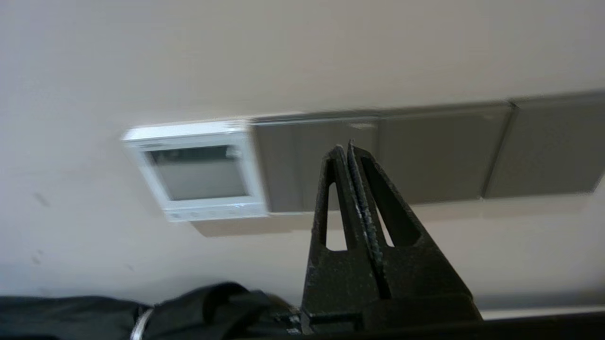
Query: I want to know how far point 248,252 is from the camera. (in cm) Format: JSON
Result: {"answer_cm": 30.7}
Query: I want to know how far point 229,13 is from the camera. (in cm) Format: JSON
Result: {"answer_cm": 16.5}
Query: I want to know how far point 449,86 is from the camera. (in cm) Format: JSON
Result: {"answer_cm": 18.5}
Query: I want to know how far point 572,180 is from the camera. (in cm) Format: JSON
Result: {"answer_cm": 21.6}
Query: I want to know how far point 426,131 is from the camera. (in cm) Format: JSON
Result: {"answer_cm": 19.3}
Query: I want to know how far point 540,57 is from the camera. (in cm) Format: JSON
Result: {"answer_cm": 17.4}
